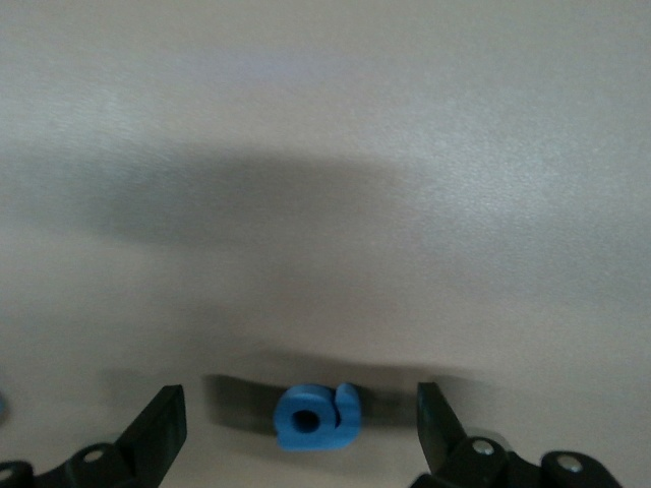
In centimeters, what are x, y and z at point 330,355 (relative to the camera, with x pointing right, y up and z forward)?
(0.1, -4.2, 15.2)

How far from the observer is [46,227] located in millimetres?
151

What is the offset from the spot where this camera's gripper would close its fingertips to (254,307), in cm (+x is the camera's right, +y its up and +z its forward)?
(-1.7, 3.6, -1.3)

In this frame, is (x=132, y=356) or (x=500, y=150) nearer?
(x=500, y=150)

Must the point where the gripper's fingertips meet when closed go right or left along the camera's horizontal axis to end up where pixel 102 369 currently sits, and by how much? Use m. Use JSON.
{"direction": "left", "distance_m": 0.081}

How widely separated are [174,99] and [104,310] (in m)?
0.087

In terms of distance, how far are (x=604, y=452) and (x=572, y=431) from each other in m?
0.015

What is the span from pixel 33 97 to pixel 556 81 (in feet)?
0.615

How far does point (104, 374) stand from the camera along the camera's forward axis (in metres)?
0.159

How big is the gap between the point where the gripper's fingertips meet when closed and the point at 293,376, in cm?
1.3

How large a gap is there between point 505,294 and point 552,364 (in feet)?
0.109

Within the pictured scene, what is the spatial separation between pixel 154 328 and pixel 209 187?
0.060 metres

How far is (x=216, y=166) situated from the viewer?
14.4 centimetres

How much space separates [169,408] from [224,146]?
94 millimetres

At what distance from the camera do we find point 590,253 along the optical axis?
0.140m

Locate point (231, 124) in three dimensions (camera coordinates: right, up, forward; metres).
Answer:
(-0.035, 0.044, 0.141)

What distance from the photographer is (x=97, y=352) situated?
15.8cm

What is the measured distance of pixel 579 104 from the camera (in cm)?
13.3

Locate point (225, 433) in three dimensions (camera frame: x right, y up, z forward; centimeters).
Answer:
(-4.2, -7.7, 15.9)

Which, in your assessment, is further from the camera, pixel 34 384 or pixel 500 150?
pixel 34 384

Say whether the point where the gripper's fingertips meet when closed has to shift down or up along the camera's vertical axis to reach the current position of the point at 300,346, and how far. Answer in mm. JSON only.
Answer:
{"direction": "up", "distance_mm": 21}

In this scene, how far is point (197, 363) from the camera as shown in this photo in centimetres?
15.6

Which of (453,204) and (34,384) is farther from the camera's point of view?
(34,384)

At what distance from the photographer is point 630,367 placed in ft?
0.474

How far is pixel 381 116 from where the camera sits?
0.138m
